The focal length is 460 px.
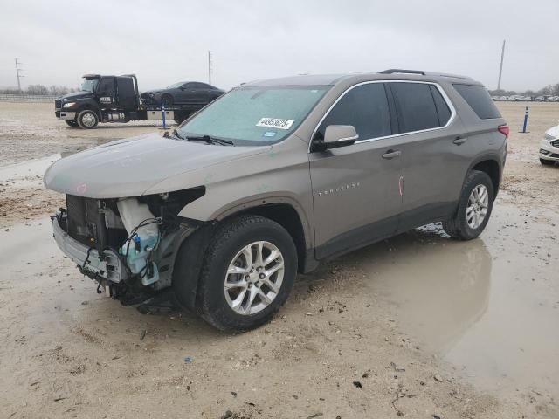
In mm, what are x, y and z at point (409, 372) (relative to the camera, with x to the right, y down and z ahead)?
(834, 1047, 2955)

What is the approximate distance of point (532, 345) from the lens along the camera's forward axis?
3311 millimetres

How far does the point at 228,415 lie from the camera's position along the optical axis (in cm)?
255

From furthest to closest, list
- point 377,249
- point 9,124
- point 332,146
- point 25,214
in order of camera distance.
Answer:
point 9,124, point 25,214, point 377,249, point 332,146

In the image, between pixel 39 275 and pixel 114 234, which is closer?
pixel 114 234

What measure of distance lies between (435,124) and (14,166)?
9.19m

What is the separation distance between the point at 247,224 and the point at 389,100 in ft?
6.54

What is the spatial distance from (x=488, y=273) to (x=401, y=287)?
1025 mm

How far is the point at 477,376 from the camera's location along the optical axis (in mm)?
2924

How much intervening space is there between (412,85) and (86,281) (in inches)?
143

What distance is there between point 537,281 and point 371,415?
269 cm

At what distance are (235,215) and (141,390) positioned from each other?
49.8 inches

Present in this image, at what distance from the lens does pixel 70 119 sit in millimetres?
19156

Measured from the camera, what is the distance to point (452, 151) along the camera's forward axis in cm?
477

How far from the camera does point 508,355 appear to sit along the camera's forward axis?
3168mm

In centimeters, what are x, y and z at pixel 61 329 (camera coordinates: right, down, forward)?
(-163, 90, 344)

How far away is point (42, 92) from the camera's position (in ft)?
252

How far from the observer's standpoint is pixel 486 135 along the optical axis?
17.2ft

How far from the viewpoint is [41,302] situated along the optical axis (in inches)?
151

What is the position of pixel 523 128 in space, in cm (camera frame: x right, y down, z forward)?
(1044, -346, 1966)

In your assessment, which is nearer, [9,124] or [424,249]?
[424,249]

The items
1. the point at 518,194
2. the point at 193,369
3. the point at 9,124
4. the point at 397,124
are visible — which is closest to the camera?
the point at 193,369

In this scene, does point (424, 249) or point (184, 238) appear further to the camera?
point (424, 249)
